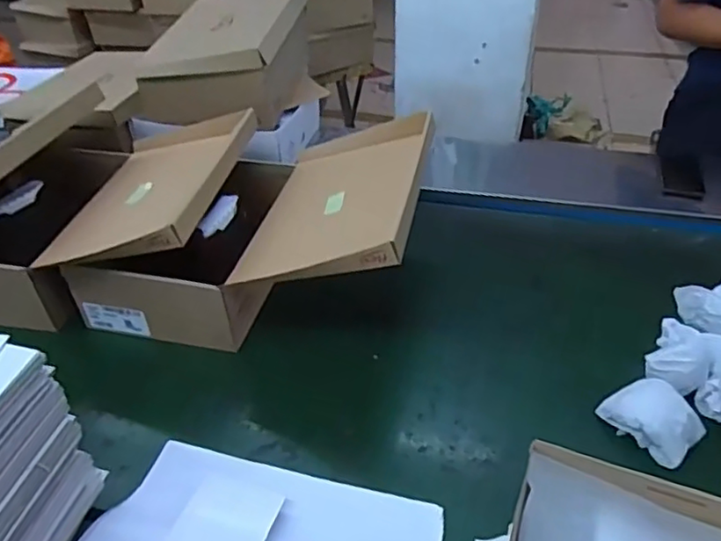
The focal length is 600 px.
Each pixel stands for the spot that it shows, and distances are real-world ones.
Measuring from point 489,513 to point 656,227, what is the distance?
693 millimetres

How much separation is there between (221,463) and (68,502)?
0.541ft

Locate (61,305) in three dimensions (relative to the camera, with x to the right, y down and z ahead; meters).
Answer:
(-0.452, 0.052, 0.899)

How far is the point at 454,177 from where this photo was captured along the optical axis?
7.184 feet

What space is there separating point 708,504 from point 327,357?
1.651ft

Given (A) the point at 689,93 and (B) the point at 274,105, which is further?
(A) the point at 689,93

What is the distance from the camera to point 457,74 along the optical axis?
1.903 metres

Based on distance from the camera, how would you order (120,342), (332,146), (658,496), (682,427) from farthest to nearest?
(332,146) → (120,342) → (682,427) → (658,496)

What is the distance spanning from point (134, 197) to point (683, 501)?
2.679 ft

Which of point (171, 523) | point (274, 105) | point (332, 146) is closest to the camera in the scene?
point (171, 523)

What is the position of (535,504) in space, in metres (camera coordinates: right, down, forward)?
(0.157, 0.210, 0.534)

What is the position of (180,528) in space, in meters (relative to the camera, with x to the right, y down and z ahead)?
(-0.192, 0.276, 0.636)

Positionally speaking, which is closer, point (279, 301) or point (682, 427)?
point (682, 427)

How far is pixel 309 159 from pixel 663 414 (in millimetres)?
665

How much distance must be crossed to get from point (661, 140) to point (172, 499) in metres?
1.409

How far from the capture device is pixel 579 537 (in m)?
0.526

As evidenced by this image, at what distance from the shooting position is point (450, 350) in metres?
0.859

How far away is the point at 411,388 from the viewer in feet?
2.688

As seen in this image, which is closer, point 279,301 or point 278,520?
point 278,520

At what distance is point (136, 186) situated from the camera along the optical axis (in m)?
0.945

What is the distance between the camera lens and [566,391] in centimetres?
79.7

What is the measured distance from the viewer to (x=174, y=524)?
25.13 inches

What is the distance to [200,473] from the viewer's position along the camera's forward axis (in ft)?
2.261
